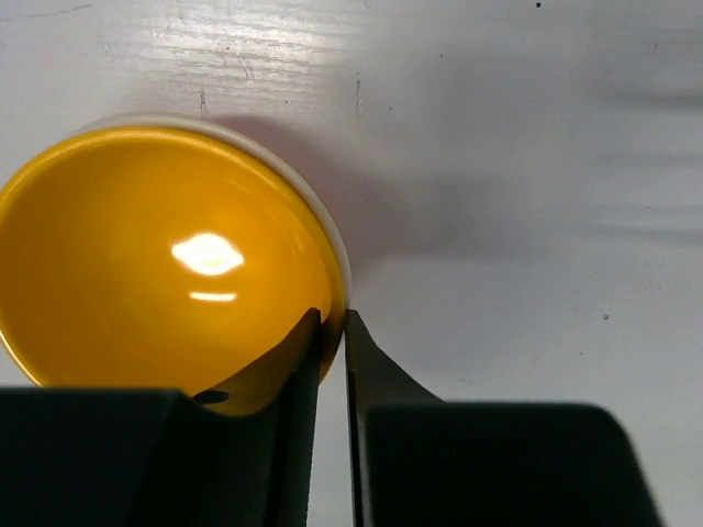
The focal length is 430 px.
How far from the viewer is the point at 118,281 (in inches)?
6.83

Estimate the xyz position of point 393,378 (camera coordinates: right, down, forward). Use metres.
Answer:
(0.009, 0.023, 0.087)

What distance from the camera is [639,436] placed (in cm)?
24.5

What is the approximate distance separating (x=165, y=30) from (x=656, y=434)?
1.051ft

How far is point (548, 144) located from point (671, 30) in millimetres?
58

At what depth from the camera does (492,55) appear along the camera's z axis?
0.549 ft

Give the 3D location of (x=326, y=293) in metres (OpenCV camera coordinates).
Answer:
(-0.008, 0.010, 0.158)

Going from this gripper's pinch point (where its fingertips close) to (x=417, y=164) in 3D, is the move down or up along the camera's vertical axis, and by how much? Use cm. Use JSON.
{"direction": "up", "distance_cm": 6.1}

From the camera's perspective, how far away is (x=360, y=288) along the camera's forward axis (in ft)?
0.683

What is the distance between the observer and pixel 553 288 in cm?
20.7

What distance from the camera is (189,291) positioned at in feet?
0.611

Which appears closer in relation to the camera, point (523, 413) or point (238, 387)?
point (523, 413)

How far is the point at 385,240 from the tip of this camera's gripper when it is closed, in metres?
0.061

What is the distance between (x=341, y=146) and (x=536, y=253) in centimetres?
10.3

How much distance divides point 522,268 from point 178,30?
0.179 meters

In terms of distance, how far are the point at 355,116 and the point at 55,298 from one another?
13.4 cm

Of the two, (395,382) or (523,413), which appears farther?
(395,382)

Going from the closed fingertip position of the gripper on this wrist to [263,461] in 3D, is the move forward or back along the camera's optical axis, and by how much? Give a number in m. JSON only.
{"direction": "back", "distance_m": 0.093}

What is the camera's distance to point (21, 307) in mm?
146

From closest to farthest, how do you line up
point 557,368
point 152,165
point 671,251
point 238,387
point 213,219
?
point 238,387, point 152,165, point 213,219, point 671,251, point 557,368

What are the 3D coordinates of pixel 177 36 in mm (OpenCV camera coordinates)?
(-67, -89, 165)

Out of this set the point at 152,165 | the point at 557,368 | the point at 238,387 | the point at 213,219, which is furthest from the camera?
the point at 557,368

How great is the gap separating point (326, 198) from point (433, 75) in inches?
2.62

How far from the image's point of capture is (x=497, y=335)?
0.716 feet

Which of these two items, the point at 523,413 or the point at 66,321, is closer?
the point at 523,413

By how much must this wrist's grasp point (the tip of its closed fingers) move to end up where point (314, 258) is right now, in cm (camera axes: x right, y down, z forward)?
(-0.7, -2.1, 1.4)

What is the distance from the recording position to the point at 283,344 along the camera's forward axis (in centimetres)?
10.8
